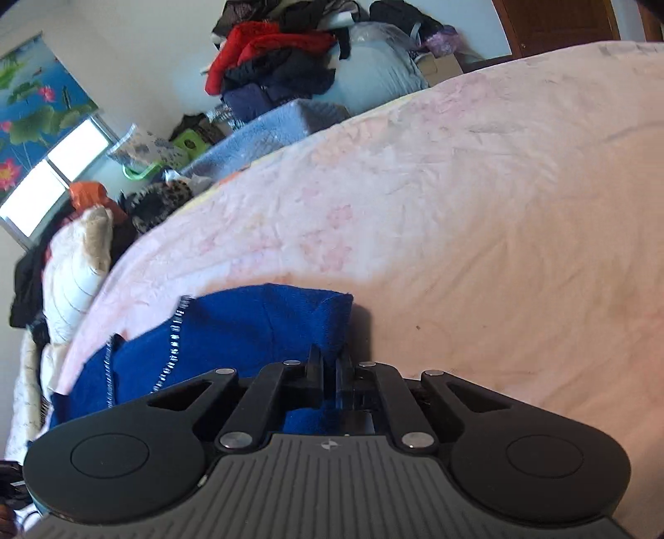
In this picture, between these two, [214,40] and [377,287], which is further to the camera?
[214,40]

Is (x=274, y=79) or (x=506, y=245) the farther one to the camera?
(x=274, y=79)

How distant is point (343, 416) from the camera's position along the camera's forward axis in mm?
118

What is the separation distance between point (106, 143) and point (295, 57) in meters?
1.737

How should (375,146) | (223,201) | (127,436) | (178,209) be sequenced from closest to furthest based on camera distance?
(127,436), (375,146), (223,201), (178,209)

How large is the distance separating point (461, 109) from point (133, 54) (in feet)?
9.440

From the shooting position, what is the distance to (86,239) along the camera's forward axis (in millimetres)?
514

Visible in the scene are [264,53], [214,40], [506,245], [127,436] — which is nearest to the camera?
[127,436]

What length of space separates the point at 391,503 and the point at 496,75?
0.348 metres

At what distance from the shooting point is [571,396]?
0.084 meters

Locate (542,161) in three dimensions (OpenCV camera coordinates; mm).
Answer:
(134, -73, 151)

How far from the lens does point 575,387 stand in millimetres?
84

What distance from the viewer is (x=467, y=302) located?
0.134 meters

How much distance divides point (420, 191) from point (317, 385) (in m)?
0.154

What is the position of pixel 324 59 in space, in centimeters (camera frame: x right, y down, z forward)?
(-2.4, -104.2, 121.5)

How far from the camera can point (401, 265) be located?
170mm

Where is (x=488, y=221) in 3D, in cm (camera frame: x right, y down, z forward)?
(8.8, -3.1, 15.3)

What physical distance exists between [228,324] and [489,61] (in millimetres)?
1980

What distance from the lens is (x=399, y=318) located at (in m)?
0.151

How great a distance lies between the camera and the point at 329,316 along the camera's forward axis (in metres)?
0.148

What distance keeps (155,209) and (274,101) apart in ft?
3.036

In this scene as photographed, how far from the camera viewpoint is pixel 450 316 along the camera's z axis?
13.6cm
